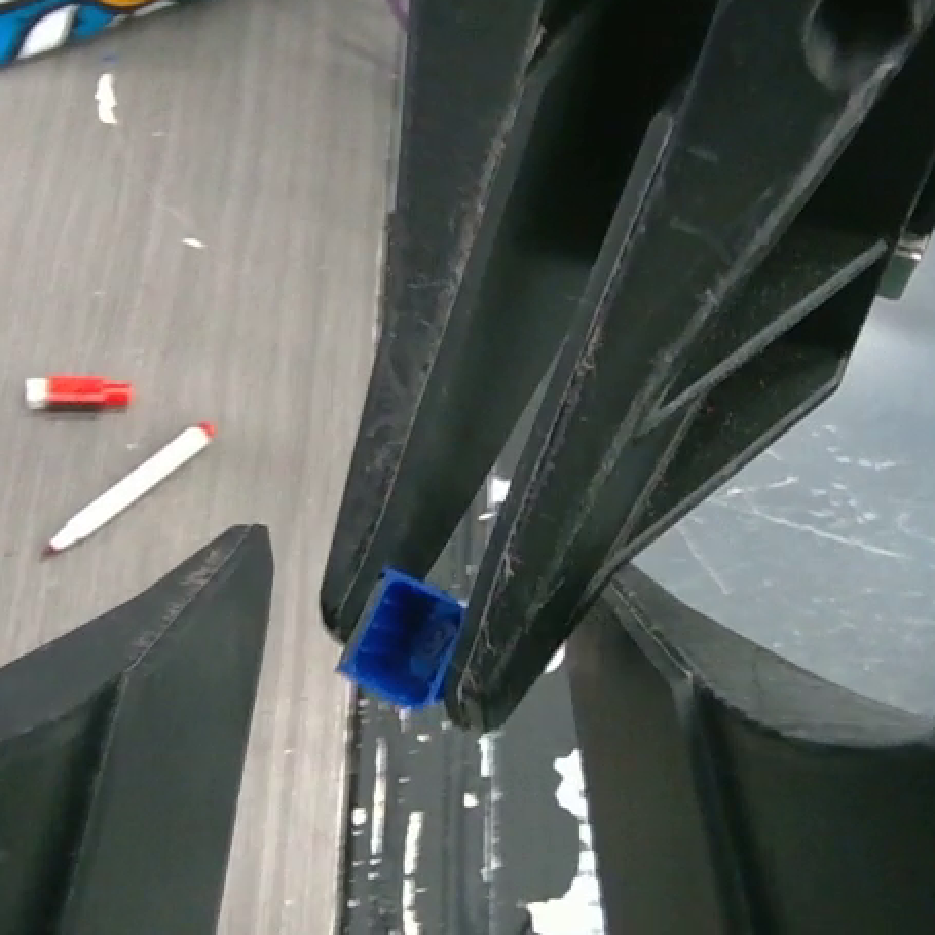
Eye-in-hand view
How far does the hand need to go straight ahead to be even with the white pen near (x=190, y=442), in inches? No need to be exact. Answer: It's 7 in.
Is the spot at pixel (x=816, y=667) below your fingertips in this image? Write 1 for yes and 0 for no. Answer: 1.
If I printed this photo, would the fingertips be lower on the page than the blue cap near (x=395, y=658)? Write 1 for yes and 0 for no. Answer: 0.
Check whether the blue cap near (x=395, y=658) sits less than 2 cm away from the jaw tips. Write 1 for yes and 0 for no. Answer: 0
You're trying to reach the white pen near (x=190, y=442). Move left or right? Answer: Left, judging by the image.
